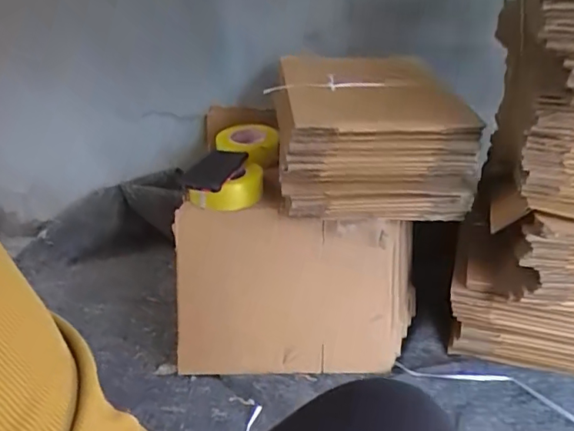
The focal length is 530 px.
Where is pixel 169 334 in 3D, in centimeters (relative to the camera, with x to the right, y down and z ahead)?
(-23.9, 24.3, 107.8)

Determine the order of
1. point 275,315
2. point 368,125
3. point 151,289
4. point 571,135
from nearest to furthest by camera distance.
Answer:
point 571,135 → point 368,125 → point 275,315 → point 151,289

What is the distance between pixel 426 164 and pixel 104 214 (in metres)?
0.821

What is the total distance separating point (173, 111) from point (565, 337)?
3.263 feet

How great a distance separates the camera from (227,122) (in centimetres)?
119.6

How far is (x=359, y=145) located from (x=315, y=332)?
344 mm

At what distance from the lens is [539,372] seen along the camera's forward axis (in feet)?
2.967

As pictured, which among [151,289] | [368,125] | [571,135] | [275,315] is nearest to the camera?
[571,135]

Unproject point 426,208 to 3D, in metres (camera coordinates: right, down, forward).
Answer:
(0.229, -0.011, 0.865)

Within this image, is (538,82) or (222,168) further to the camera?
(222,168)

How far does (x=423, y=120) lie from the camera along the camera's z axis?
84.6cm

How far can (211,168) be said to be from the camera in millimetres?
1238

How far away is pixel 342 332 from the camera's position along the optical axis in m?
0.915

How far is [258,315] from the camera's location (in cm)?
98.2

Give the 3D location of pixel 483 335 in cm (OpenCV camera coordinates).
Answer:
(35.1, 21.3, 94.3)

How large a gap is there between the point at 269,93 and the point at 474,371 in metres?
0.635

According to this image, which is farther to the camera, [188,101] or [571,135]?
[188,101]

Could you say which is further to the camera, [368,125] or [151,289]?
[151,289]

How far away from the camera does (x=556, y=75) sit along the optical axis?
70.5 centimetres

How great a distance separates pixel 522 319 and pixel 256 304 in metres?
0.461

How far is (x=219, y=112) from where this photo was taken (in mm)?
1220

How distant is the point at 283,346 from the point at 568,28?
67.0 centimetres

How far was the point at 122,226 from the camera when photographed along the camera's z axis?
1275 millimetres
